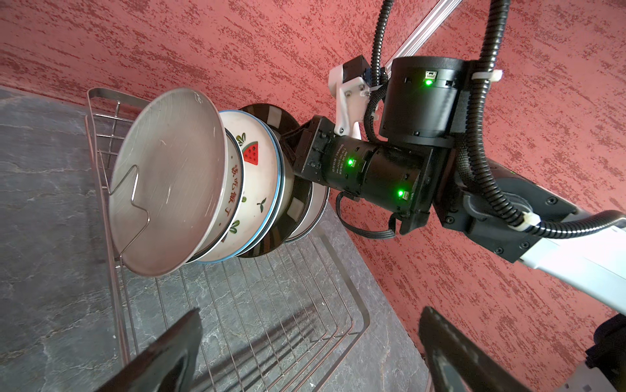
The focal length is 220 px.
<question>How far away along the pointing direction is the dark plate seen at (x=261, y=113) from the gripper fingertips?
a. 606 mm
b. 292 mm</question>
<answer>b. 292 mm</answer>
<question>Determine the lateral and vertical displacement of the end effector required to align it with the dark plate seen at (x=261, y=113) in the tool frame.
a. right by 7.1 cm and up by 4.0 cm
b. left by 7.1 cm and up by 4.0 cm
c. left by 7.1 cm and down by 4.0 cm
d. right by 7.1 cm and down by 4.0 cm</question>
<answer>b. left by 7.1 cm and up by 4.0 cm</answer>
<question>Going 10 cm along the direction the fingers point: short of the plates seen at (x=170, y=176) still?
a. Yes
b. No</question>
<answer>a. Yes</answer>
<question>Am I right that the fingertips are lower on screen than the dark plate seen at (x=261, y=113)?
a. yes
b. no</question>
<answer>a. yes</answer>
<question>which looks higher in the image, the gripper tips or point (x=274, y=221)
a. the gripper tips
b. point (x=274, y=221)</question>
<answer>b. point (x=274, y=221)</answer>
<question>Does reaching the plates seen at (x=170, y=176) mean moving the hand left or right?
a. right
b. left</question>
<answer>b. left</answer>
